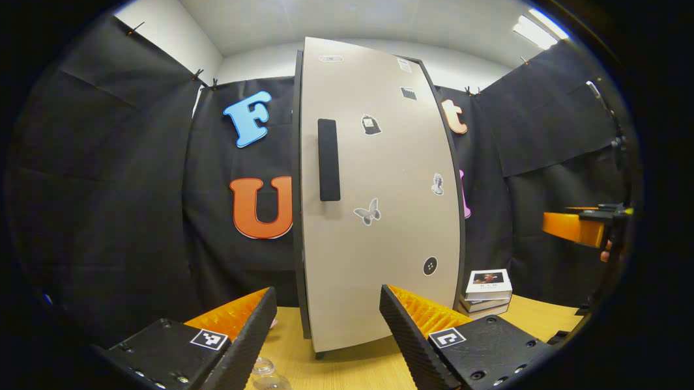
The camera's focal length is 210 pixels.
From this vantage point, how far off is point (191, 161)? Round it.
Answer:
Point (191, 161) sits about 80cm away.
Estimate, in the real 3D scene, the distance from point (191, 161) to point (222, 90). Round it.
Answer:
Somewhere around 52cm.
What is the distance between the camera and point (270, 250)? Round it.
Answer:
The camera is 80cm from point (270, 250).
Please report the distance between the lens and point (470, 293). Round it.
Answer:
I'd estimate 49cm.
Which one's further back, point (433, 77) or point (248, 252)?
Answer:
It would be point (433, 77).
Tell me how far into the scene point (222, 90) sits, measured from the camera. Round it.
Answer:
I'd estimate 90cm.
